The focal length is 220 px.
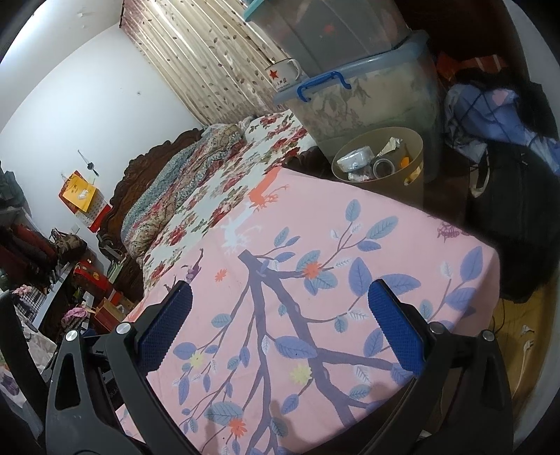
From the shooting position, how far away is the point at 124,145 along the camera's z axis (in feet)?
6.095

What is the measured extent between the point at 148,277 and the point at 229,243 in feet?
2.373

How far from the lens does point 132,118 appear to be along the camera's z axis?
6.041ft

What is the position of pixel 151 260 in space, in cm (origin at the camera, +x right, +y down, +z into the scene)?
(-73.4, 20.6, 107.1)

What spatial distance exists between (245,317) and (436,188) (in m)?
0.596

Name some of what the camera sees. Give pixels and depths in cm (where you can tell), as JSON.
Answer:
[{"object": "clear tub", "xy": [368, 102]}, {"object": "pink cloth", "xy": [315, 245], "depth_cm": 31.9}]

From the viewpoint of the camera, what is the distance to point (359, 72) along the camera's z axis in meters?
0.365

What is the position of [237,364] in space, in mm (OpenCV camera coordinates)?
(-55, 184, 238)

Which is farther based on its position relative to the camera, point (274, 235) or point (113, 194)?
point (113, 194)

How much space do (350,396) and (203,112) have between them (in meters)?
2.646

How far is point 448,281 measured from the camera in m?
0.164

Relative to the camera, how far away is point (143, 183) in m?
2.033

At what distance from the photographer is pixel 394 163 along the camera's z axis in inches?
14.14

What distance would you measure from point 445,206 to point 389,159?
0.847 feet

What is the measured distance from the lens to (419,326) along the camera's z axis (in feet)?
0.210

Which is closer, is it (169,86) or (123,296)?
(123,296)

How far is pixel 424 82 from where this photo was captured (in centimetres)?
36.0

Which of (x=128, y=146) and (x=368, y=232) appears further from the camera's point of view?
(x=128, y=146)
